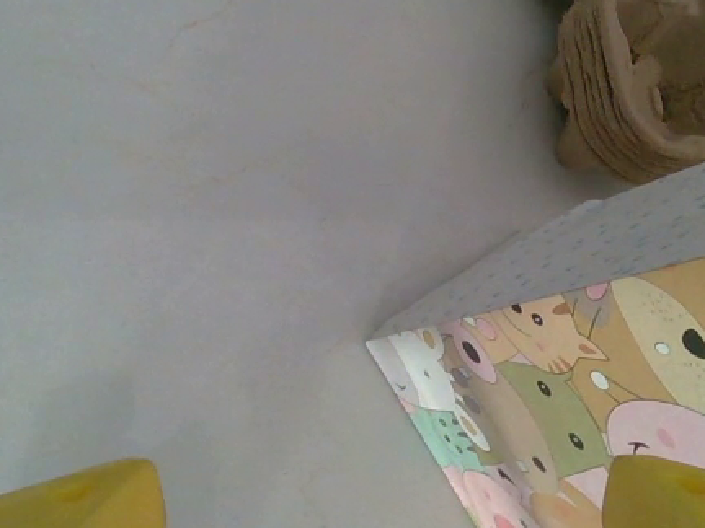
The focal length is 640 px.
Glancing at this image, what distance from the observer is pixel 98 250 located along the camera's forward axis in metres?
0.261

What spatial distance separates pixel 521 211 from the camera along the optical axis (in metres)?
0.342

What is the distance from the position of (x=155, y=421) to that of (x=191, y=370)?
0.024 m

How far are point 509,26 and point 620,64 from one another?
9.5cm

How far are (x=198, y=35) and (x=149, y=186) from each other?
0.254 feet

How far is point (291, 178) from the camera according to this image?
297 millimetres

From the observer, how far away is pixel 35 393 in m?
0.243

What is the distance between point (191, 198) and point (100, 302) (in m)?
0.057

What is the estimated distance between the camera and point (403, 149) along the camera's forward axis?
32.3 cm

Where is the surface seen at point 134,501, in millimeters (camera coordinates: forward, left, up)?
(86, 29, -31)

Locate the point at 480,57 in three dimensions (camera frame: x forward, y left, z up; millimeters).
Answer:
(353, -72, 115)

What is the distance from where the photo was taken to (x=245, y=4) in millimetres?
307

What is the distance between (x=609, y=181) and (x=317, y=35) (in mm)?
188

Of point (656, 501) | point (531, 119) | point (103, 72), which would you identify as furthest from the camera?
point (531, 119)

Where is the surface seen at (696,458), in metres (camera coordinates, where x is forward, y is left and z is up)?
(0.153, -0.084, -0.047)

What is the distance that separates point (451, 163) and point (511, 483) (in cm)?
16.2

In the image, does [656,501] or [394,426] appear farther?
[394,426]

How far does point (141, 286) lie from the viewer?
0.866 ft

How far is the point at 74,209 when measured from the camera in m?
0.260

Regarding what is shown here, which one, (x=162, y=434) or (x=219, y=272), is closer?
(x=162, y=434)

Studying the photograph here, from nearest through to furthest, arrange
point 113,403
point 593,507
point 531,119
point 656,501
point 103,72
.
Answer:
point 656,501 → point 593,507 → point 113,403 → point 103,72 → point 531,119

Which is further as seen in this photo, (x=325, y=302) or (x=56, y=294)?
(x=325, y=302)

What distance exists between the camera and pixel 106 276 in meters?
0.260
